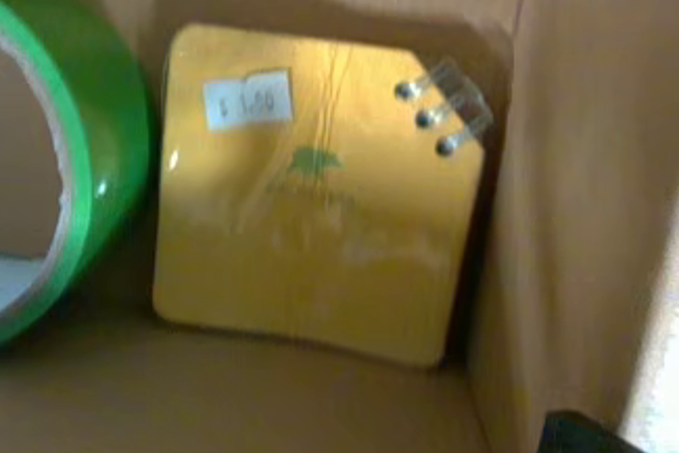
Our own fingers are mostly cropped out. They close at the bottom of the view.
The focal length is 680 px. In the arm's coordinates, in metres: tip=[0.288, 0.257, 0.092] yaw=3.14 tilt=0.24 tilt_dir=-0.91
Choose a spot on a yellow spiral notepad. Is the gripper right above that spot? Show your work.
Yellow spiral notepad: at (320, 149)
Going straight down, the gripper lands at: (309, 244)
Error right in the image ~ 0.003 m
Error up in the image ~ 0.026 m
Image right, in the arm's axes = (cos(yaw), sin(yaw)) = (cos(3.14), sin(3.14)) = (-1.000, 0.002)
Image up, in the arm's axes = (-sin(yaw), cos(yaw)) = (-0.002, -1.000)
Move = error right * image right + error up * image up = 0.003 * (-1.000, 0.002) + 0.026 * (-0.002, -1.000) = (-0.003, -0.026) m
New position = tip + move = (0.288, 0.257) + (-0.003, -0.026) = (0.285, 0.231) m
Distance to move = sqrt((-0.003)**2 + (-0.026)**2) = 0.026 m
Lined up (within 0.02 m)? 0.026 >= 0.02, so no
